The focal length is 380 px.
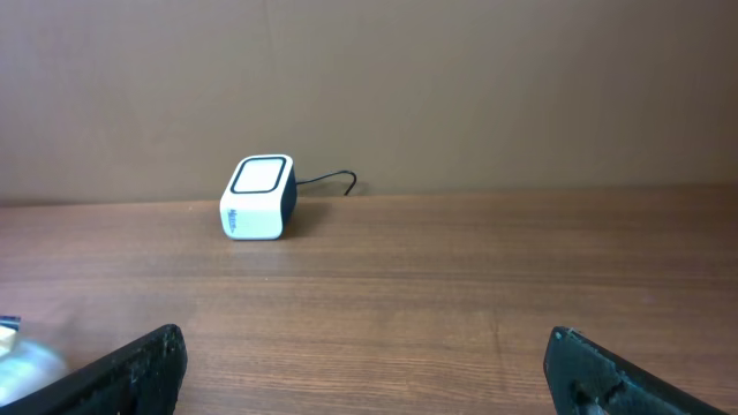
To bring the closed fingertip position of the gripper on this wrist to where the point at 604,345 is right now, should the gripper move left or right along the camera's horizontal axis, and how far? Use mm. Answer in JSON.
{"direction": "right", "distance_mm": 203}

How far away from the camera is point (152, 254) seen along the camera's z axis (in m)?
0.517

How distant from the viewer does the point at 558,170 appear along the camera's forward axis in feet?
1.925

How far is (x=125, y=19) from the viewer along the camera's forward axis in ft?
1.842

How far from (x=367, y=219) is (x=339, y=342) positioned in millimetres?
241

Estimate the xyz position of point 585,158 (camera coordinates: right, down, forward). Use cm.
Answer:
(33.8, -7.4, 57.3)

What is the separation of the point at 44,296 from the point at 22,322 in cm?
4.5

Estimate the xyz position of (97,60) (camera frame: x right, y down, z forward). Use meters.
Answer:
(-0.432, -0.235, 0.596)

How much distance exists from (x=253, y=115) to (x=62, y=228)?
374mm

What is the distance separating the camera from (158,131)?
2.102 ft

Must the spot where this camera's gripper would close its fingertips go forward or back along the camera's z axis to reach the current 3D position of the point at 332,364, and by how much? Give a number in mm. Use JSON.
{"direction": "forward", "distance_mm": 225}

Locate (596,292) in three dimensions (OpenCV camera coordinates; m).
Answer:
(0.232, 0.086, 0.373)

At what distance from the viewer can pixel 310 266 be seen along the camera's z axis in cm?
45.5

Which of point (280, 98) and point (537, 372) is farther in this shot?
point (280, 98)

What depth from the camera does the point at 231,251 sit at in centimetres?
50.2

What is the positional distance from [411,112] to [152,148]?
0.455m

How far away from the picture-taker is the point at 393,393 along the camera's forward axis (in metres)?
0.289

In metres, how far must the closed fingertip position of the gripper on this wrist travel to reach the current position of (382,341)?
0.259

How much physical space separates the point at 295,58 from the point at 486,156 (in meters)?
0.329

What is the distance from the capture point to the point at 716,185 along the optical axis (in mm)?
562

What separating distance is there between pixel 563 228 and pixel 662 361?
0.216m

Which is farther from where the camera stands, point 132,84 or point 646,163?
point 132,84

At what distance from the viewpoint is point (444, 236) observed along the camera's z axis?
494 mm

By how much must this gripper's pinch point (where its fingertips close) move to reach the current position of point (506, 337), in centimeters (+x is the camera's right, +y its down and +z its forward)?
(12.5, 8.1, 23.5)

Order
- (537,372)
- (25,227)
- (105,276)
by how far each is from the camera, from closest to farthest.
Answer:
(537,372) < (105,276) < (25,227)

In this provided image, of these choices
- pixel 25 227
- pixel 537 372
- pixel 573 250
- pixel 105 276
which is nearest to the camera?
pixel 537 372

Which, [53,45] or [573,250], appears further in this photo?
[53,45]
